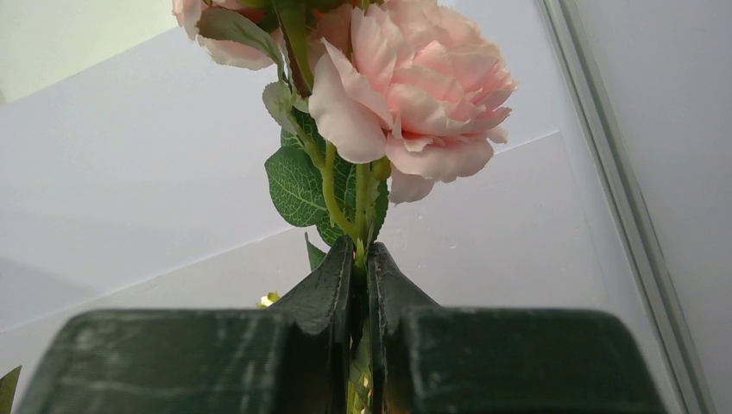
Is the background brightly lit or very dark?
Fairly brightly lit

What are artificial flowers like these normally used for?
Decoration

Am I right that the point at (298, 304) is closer to the camera than the point at (182, 163), or not? Answer in JSON.
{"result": true}

i need the depth for the point at (57, 185)
(in cm) Roughly is fine. Answer in JSON.
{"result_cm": 61}

Say the depth of the flower at (414, 95). (in cm) Roughly is fine. Answer in JSON.
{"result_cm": 9}

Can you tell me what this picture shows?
Dark gripper fingers are around the green stems of pink flowers with leaves, in front of pale panels.

